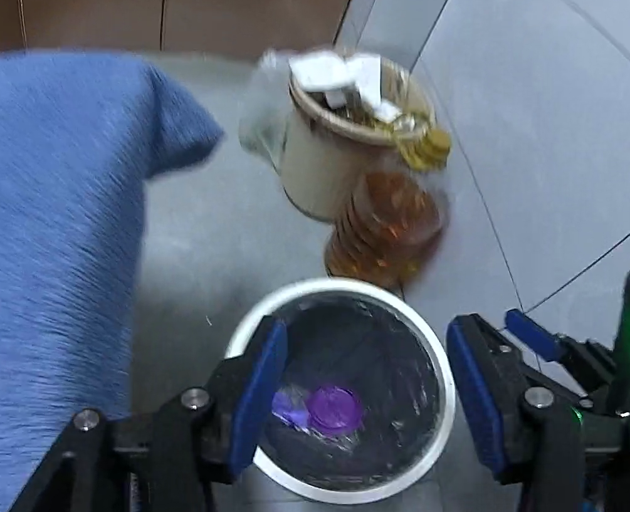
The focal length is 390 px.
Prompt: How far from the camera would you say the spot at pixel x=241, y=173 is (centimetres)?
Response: 82.9 centimetres

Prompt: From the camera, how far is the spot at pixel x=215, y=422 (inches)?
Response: 3.1 inches

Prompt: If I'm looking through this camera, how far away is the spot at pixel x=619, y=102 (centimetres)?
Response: 27.6 centimetres

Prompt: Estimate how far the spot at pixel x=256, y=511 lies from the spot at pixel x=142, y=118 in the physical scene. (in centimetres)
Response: 54.8 centimetres

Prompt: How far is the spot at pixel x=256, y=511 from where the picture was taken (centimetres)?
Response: 49.4 centimetres

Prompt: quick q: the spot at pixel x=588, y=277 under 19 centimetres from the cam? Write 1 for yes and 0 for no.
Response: 0

